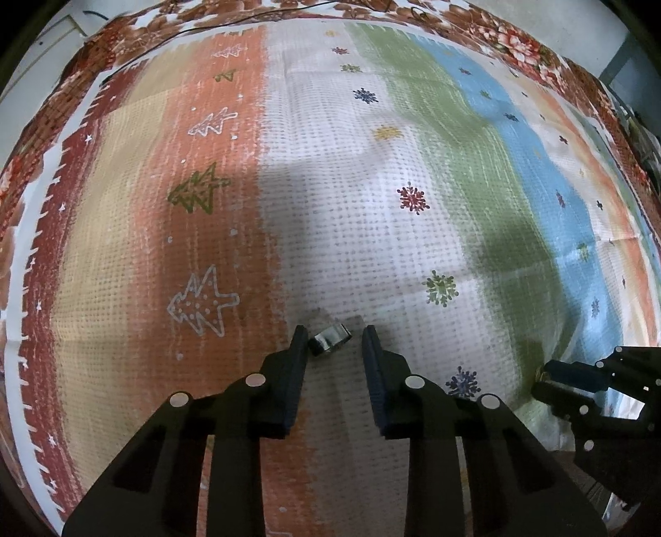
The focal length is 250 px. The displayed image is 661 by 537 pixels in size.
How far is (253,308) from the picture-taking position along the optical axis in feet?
0.392

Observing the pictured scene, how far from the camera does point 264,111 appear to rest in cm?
16.1

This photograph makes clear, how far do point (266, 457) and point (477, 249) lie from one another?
171 millimetres

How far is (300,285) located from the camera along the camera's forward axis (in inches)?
4.96

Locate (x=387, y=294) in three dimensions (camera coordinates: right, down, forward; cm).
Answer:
(2.7, 1.1, 12.9)

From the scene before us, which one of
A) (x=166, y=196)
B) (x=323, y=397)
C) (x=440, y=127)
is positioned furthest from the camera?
(x=440, y=127)

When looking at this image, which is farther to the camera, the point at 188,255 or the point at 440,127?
the point at 440,127

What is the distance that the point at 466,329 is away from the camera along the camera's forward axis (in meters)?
0.129

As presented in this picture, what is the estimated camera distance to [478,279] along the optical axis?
0.457 feet

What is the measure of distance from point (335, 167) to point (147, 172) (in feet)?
0.446

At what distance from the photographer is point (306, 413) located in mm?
106

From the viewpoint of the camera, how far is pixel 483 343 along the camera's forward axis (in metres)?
0.127

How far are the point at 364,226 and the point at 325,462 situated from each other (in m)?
0.126

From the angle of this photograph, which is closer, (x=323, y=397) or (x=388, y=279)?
(x=323, y=397)

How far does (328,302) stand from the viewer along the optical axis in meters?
0.125

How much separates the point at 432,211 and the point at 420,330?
2.98 inches

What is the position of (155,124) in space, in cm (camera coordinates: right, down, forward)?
(-15.6, -12.9, 15.1)

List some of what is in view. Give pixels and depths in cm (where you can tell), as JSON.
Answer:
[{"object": "striped cloth", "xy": [372, 231], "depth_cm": 13.9}, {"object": "silver ring", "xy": [329, 338]}]
